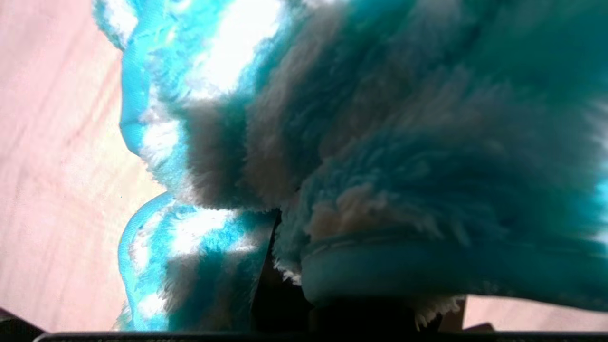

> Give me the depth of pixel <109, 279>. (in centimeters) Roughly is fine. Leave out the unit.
15
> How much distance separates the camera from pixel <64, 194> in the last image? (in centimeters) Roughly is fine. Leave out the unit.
14
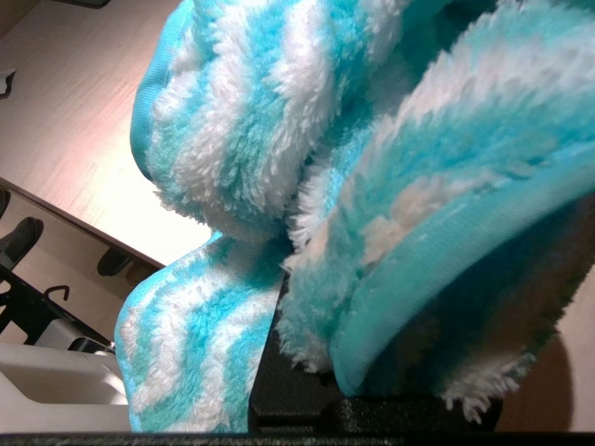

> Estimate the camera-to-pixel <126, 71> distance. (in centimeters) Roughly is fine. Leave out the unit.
61
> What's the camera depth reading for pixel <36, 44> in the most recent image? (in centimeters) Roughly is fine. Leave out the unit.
72
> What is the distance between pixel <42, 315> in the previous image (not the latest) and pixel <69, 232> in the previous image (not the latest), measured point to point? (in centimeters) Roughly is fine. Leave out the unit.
5
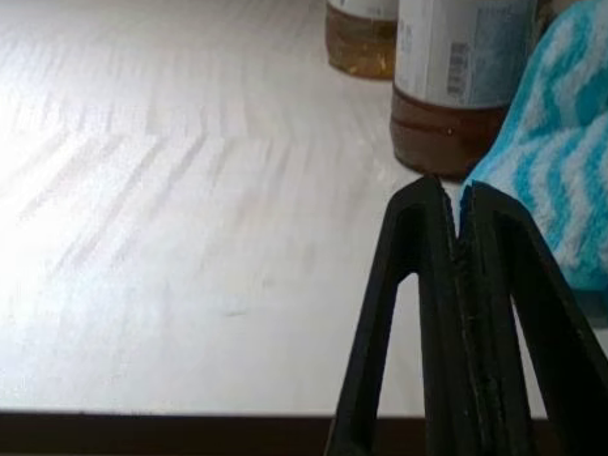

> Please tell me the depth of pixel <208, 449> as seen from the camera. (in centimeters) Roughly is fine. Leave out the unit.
28
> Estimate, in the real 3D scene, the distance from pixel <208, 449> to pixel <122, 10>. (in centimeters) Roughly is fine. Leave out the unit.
41
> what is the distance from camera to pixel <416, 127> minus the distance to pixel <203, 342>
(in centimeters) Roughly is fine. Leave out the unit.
9
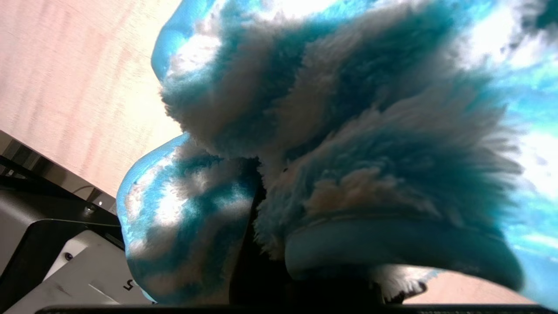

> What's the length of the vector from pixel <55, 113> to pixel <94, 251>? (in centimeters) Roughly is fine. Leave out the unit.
17
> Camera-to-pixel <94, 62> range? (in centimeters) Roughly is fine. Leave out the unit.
14
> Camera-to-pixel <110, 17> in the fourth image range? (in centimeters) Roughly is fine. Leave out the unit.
14
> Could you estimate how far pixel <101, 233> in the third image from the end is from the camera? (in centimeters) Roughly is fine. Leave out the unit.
47
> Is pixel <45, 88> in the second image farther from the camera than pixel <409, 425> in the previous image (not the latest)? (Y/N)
Y.
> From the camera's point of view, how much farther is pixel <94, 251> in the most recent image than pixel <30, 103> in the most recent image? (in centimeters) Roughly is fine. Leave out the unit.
12
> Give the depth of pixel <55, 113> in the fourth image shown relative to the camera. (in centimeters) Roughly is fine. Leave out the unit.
15
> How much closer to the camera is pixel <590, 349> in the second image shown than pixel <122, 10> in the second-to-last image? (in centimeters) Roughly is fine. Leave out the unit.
32
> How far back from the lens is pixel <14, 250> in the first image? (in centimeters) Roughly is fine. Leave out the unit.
15
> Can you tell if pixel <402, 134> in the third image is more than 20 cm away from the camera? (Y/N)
Y.
